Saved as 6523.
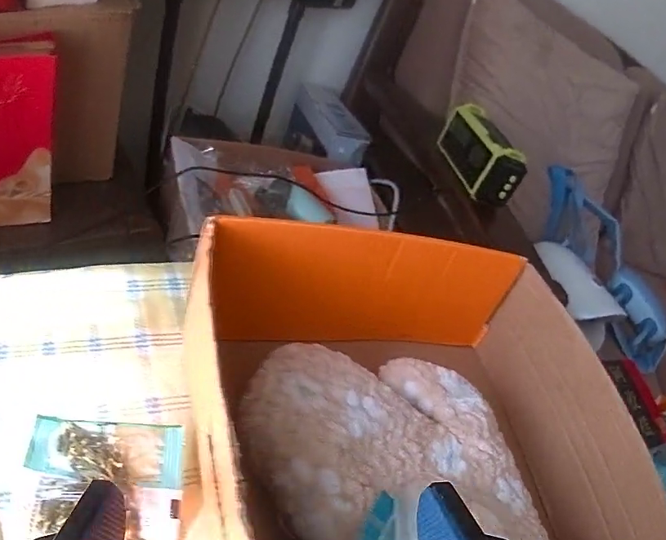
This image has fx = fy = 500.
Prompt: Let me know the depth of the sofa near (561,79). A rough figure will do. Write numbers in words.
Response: Ninety-four centimetres

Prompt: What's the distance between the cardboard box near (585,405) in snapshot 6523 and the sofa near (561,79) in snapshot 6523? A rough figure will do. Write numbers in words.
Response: Eighty-seven centimetres

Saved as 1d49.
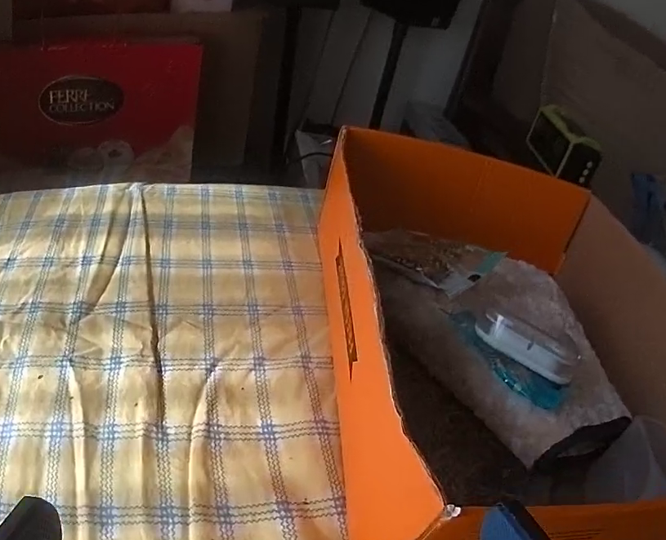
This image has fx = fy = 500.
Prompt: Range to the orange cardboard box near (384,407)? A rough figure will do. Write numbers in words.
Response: Eighteen centimetres

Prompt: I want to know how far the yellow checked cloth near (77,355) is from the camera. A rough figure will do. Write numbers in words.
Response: Twenty-six centimetres

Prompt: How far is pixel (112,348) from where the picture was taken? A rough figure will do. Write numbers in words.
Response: Twenty-seven centimetres

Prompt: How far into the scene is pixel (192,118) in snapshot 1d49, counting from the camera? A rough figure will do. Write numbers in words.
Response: Sixty-seven centimetres

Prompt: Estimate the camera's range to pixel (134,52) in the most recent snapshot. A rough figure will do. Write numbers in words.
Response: Fifty-eight centimetres

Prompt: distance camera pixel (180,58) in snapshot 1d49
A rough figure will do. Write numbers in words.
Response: Sixty-one centimetres

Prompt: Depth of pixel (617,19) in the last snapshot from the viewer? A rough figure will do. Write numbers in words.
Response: Ninety-seven centimetres

